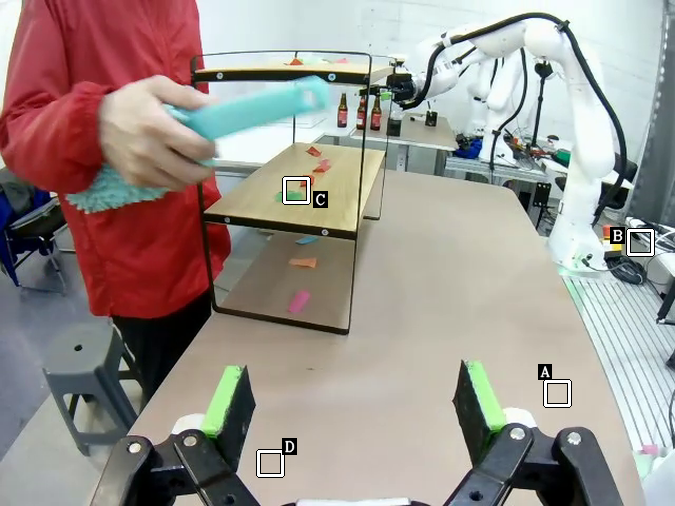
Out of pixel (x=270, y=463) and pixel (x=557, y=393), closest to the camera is pixel (x=270, y=463).
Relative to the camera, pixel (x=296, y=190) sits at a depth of 551 mm.
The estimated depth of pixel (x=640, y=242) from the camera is 1114 mm.
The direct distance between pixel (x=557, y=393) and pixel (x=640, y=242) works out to 1085 mm.
